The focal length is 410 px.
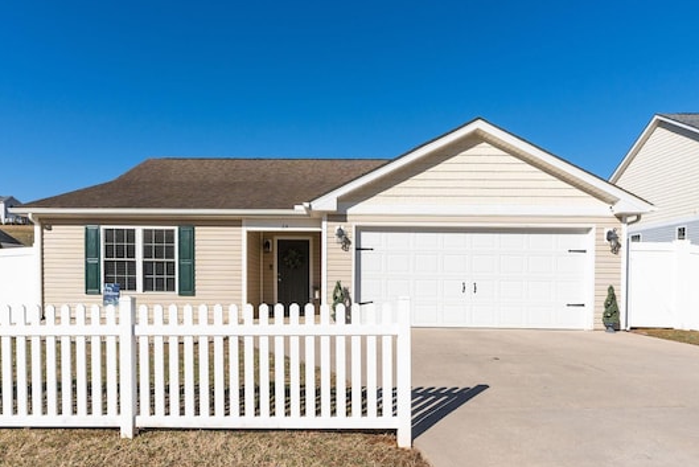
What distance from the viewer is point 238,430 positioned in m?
3.32

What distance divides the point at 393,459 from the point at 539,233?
712 centimetres

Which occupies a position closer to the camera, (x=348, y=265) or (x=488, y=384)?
(x=488, y=384)

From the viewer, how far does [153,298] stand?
9174 millimetres

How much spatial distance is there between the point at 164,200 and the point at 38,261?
313 cm

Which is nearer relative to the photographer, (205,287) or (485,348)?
(485,348)

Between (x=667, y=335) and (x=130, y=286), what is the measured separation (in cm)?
1138

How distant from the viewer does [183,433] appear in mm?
3225

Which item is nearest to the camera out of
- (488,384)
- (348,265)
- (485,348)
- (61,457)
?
(61,457)

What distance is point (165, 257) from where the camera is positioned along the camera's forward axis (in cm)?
925

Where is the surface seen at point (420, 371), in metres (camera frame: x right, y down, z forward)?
(0.91, 1.77, 5.27)

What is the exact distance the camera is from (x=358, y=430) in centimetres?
339

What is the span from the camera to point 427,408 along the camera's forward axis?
3920mm

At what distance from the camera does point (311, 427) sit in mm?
3233

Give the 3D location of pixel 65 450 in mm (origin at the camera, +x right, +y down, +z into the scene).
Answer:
(-2117, 1613, 2907)

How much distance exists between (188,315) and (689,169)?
15.2 meters

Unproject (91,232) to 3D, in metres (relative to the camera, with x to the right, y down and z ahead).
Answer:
(-5.87, -0.03, 9.05)

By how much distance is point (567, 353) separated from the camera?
6.42 metres

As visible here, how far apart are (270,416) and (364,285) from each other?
5307 millimetres

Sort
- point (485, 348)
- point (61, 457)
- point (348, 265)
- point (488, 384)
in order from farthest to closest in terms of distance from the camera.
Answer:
point (348, 265)
point (485, 348)
point (488, 384)
point (61, 457)

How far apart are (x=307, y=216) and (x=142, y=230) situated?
378 cm

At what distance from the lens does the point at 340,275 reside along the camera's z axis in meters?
8.51

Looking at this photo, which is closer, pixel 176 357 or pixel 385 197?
pixel 176 357
